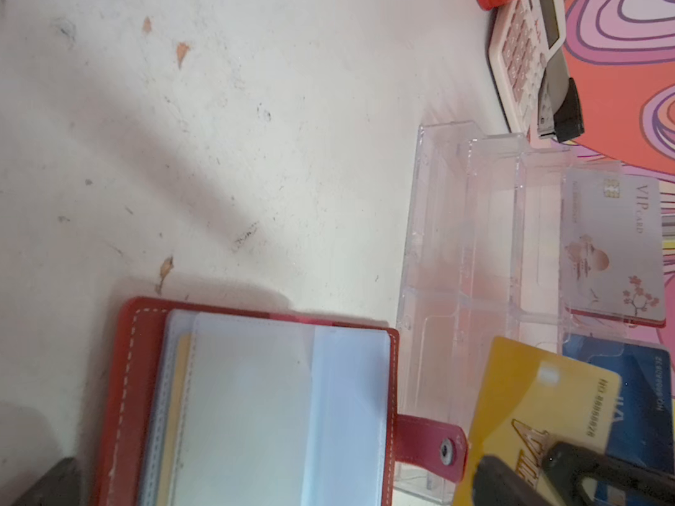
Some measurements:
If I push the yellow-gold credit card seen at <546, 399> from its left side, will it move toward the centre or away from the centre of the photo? away from the centre
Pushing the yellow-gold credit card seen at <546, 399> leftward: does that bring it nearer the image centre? yes
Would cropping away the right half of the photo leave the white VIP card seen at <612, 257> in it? no
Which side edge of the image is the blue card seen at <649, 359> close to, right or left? right
